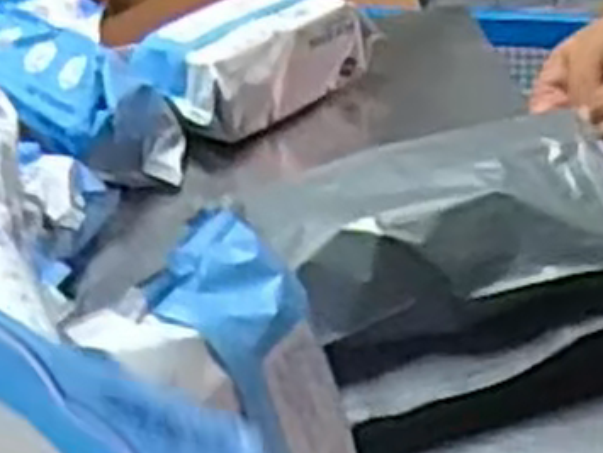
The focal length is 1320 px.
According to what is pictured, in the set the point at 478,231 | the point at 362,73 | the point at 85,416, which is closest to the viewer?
the point at 85,416

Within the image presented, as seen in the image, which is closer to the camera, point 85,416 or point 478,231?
point 85,416

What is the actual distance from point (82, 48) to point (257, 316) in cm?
44.6

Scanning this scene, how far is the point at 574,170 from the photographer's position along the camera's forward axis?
2.413 feet

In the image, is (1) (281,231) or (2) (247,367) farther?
(1) (281,231)

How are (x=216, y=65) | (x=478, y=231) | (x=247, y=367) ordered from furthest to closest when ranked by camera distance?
(x=216, y=65) > (x=478, y=231) > (x=247, y=367)

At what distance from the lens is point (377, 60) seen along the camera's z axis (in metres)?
1.047

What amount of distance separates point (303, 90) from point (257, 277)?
0.480 m

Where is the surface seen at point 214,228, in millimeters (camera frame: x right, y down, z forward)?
(-37, 1, 569)

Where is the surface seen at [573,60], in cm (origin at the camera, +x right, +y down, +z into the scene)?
(17.6, -10.8, 86.0)

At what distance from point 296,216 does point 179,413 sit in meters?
0.417

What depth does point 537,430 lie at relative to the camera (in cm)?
70.6

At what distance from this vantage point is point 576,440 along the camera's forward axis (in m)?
0.696

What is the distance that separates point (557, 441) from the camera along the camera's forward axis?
696 millimetres

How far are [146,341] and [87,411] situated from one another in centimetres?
21.8

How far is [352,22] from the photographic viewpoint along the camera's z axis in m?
1.025

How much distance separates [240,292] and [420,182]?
0.218 meters

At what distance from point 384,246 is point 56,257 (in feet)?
0.798

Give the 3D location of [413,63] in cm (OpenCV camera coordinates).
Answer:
(9.0, -13.1, 106.0)

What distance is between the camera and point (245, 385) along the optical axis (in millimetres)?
528

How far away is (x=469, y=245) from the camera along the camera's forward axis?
70.7 cm

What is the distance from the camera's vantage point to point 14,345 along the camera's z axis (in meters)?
0.303

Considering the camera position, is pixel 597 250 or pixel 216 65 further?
pixel 216 65
